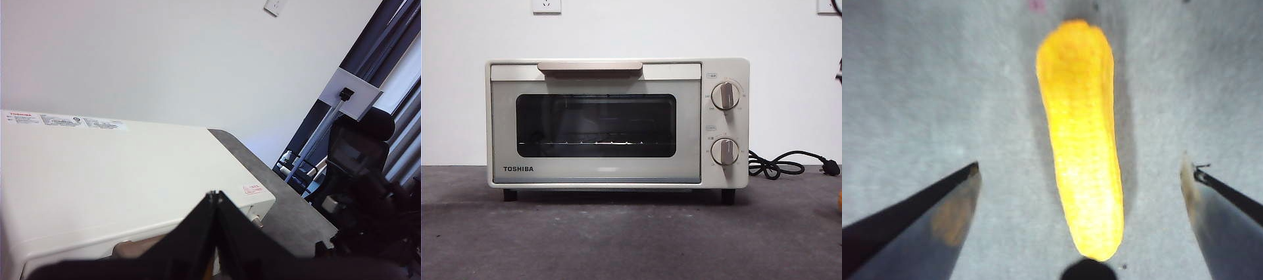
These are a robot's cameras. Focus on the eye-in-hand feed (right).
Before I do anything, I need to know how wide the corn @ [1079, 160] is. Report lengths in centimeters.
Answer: Close to 3.4 cm.
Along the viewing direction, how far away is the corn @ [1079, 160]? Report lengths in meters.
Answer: About 0.174 m from the camera.
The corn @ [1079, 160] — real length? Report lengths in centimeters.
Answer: Maybe 12.8 cm.
